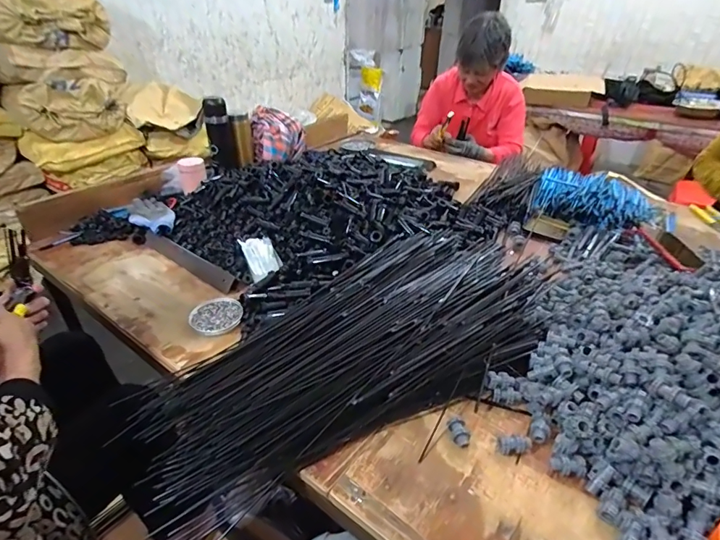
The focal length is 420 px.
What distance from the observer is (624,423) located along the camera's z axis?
493 mm

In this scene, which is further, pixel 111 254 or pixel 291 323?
pixel 111 254

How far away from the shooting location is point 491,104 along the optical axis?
5.163ft

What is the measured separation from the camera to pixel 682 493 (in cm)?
44.1

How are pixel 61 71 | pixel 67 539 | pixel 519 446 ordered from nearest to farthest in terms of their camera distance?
pixel 519 446
pixel 67 539
pixel 61 71

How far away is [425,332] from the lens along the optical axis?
1.965 feet

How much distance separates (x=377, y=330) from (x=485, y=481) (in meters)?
0.234

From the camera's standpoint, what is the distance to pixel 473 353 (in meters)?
0.590

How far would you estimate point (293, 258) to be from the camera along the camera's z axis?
0.818m

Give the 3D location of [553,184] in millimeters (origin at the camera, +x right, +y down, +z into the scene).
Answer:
(510, -225, 1136)

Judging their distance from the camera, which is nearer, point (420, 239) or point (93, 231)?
point (420, 239)

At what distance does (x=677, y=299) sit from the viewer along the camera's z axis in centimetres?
63.0

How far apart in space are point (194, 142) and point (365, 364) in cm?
192.2

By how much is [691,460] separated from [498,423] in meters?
0.201

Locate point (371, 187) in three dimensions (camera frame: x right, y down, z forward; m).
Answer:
(0.026, -0.196, 1.019)

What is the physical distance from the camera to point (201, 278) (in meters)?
0.839

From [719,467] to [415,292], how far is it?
1.340ft

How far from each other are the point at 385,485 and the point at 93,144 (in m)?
1.975

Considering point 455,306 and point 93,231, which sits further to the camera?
point 93,231

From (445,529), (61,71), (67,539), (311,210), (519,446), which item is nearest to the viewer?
(445,529)

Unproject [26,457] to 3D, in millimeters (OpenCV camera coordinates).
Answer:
(-361, 203, 440)

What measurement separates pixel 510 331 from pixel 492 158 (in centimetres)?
104.2

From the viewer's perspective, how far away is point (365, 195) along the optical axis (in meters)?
0.982
